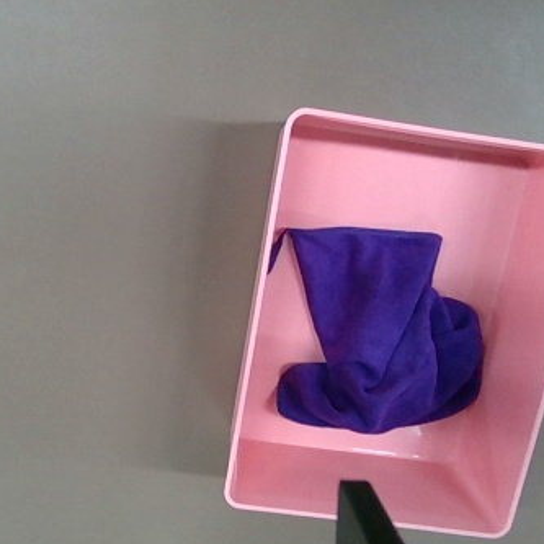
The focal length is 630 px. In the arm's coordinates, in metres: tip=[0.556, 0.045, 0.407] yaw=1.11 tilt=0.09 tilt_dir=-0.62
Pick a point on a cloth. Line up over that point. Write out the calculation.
Cloth: pixel (401, 343)
Where the gripper would land: (189, 239)
Error right in the image ≈ 0.184 m
Error up in the image ≈ -0.090 m
Image right, in the arm's axes = (cos(yaw), sin(yaw)) = (cos(1.11), sin(1.11)) = (0.445, 0.896)
Image up, in the arm's axes = (-sin(yaw), cos(yaw)) = (-0.896, 0.445)
Move = error right × image right + error up × image up = 0.184 × (0.445, 0.896) + (-0.090) × (-0.896, 0.445) = (0.163, 0.125) m
New position = tip + move = (0.556, 0.045) + (0.163, 0.125) = (0.719, 0.170) m
Length of the move = √(0.163² + 0.125²) = 0.205 m
Lined up to begin with (within 0.02 m)? 0.205 ≥ 0.02, so no
